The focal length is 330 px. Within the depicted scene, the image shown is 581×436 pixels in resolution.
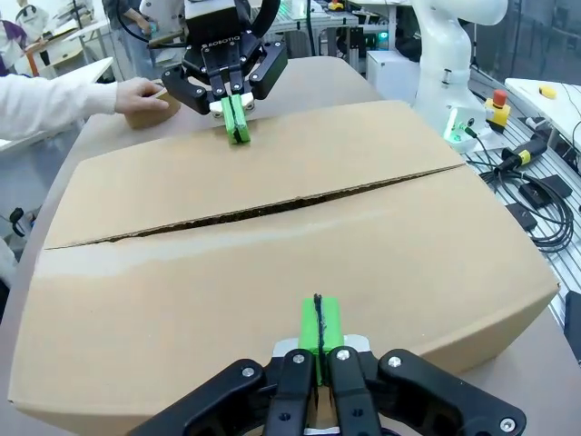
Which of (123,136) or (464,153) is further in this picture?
(464,153)

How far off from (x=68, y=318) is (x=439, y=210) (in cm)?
23.9

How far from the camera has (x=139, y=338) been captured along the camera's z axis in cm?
14.6

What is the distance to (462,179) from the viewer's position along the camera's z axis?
21.3 cm

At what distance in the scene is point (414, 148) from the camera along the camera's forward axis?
0.819 ft

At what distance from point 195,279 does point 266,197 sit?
79 millimetres

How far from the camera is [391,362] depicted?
9.5cm

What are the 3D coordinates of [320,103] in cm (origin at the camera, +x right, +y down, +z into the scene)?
(5.7, -20.5, 54.6)

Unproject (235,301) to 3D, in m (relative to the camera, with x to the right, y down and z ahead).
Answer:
(-0.026, 0.040, 0.160)

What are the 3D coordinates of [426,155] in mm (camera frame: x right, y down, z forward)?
(106, -50, 234)

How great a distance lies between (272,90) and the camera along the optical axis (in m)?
0.597

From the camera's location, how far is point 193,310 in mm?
157

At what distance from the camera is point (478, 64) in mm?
2915

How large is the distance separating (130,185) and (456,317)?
0.249 metres

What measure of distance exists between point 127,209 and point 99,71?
1045 millimetres

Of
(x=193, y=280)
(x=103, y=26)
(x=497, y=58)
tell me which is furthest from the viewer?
(x=497, y=58)

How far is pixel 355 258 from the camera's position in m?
0.173

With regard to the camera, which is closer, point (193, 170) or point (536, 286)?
point (536, 286)

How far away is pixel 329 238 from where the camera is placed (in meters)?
0.184

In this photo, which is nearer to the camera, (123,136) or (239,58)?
(239,58)

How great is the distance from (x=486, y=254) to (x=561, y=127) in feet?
2.580

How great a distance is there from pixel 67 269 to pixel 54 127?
40.0 centimetres

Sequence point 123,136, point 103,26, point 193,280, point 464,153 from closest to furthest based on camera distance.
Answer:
point 193,280 < point 123,136 < point 464,153 < point 103,26
